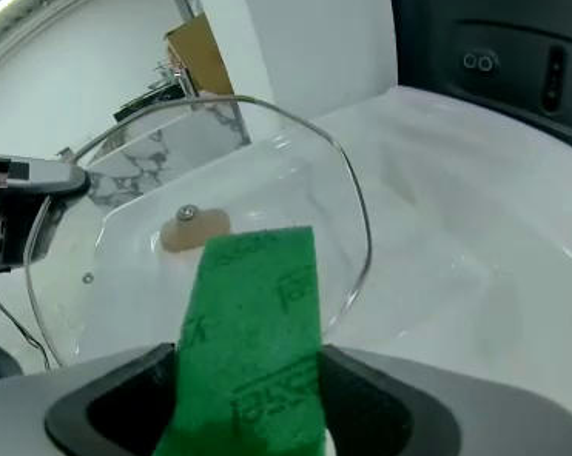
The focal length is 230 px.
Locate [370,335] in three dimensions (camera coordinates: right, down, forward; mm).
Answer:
(69, 84, 174)

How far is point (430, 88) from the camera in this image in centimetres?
36.2

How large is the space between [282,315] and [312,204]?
0.17m

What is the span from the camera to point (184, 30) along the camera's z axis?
3.022ft

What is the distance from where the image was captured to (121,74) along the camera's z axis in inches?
94.32

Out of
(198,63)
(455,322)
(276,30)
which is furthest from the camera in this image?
(198,63)

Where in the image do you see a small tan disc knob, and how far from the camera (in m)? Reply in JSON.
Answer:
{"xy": [188, 227], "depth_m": 0.208}

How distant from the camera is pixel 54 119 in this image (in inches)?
86.31

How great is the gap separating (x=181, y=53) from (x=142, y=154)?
90.7 cm

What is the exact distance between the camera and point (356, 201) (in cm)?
26.9

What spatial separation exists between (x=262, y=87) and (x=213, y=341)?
0.33 m

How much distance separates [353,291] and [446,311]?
0.08 m

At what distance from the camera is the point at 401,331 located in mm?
171

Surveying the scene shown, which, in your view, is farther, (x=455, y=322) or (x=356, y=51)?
(x=356, y=51)

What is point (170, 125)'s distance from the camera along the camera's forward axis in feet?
1.63

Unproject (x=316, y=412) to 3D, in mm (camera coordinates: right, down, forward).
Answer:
(17, 82, 89)

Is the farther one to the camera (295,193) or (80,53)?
(80,53)

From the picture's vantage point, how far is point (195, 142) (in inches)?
21.59
